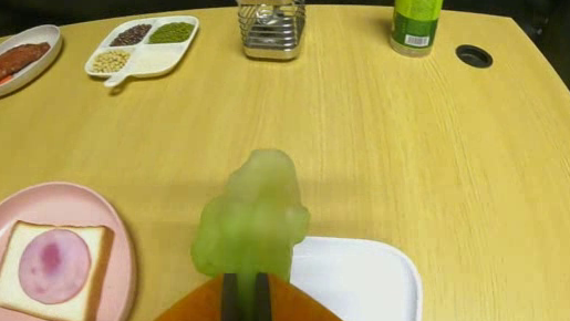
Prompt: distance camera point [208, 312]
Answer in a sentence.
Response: Point [208, 312] has a depth from the camera of 11.4 centimetres.

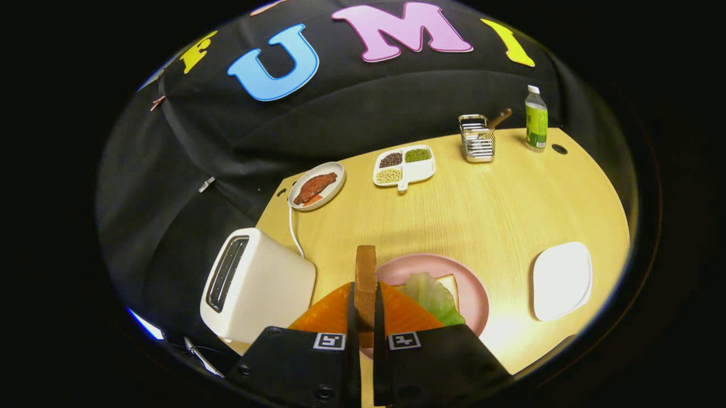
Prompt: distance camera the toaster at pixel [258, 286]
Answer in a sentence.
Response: The toaster at pixel [258, 286] has a depth from the camera of 20.2 centimetres.

